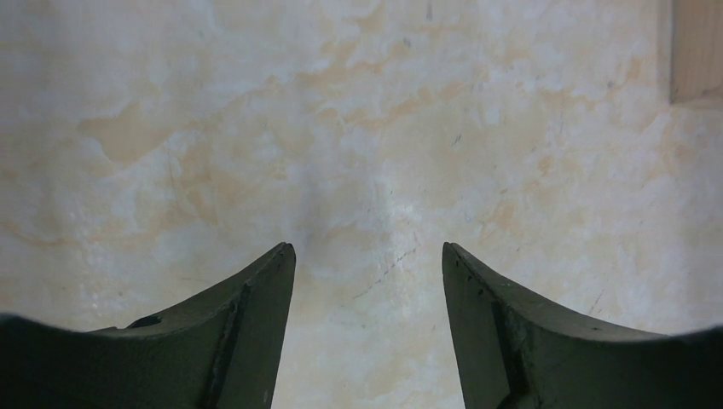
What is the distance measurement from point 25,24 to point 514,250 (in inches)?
11.86

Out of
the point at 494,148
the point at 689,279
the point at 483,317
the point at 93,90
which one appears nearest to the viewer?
the point at 483,317

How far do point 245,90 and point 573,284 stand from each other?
0.262 m

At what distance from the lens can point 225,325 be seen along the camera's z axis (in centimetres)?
7.8

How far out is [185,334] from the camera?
6.2 centimetres

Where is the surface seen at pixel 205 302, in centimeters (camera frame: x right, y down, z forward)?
(-3.8, 2.3, 8.5)

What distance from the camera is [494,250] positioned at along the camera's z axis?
25.2cm

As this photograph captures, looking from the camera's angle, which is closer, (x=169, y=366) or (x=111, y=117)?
(x=169, y=366)

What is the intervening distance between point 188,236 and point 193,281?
0.081 ft

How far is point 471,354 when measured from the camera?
10.5cm

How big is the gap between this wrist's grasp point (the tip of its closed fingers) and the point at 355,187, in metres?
0.079

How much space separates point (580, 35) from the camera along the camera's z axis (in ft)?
0.871

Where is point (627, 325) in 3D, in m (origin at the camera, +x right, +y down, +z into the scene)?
(0.207, 0.097, 0.290)

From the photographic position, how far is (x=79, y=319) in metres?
0.184

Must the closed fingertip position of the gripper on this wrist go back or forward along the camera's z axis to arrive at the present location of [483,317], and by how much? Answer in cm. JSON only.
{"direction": "back", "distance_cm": 5.6}

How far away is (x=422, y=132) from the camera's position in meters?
0.233

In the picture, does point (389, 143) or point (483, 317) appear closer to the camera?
point (483, 317)

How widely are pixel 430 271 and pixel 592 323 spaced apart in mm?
164

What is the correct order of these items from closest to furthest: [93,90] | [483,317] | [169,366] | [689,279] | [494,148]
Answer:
[169,366] < [483,317] < [93,90] < [494,148] < [689,279]

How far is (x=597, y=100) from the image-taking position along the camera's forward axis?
0.893 feet

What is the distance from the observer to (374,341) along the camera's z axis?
230mm

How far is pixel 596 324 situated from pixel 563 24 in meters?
0.259

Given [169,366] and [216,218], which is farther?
[216,218]

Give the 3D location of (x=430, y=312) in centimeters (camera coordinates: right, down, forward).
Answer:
(4.1, 7.0, 24.0)

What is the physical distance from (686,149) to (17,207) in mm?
452

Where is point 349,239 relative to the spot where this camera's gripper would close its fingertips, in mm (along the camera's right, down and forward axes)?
(-11, 2, 73)

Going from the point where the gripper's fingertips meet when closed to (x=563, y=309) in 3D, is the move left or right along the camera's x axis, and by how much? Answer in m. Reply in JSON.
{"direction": "right", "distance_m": 0.045}
